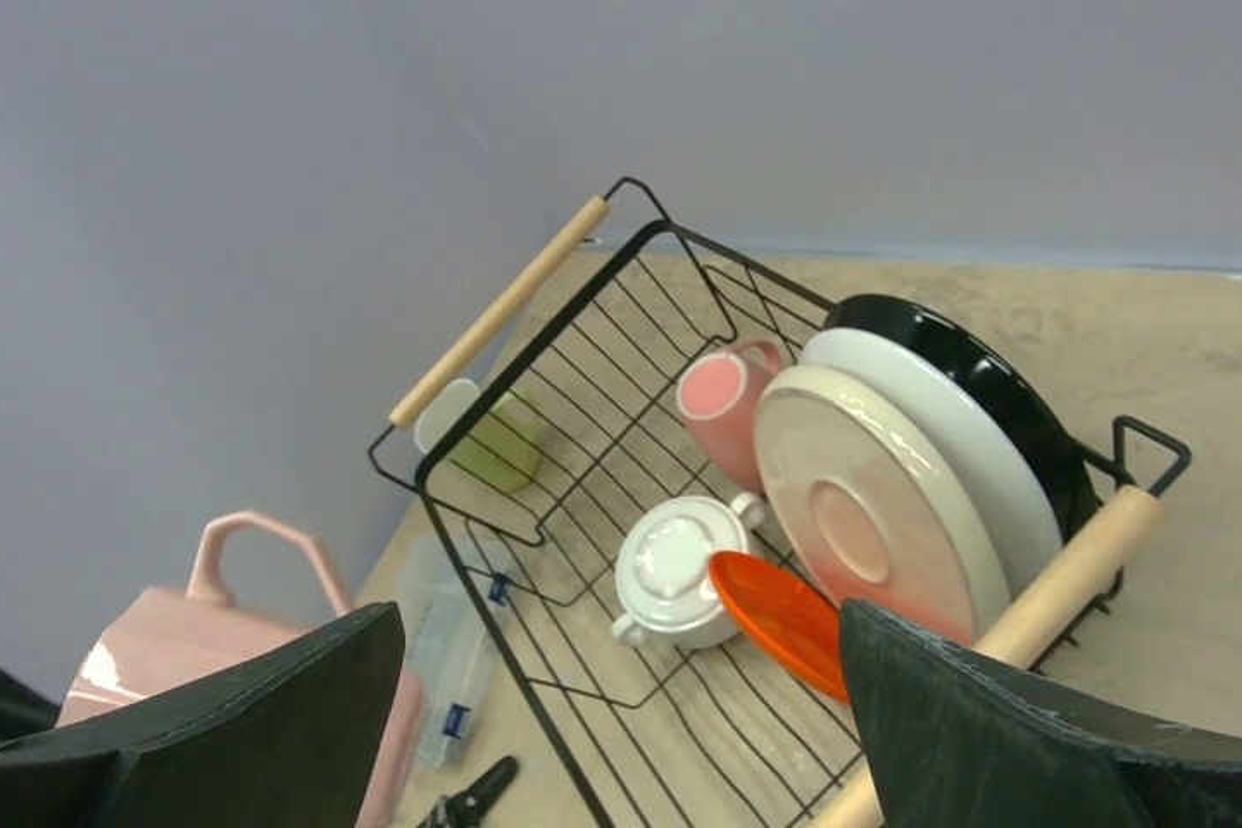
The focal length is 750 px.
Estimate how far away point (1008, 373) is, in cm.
36.1
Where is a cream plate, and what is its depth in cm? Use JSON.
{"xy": [863, 490], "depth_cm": 42.0}
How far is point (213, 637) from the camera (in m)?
0.27
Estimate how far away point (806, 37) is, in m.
0.54
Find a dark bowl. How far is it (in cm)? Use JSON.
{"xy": [878, 314], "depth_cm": 41.2}
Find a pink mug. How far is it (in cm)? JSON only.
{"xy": [721, 383], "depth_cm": 53.6}
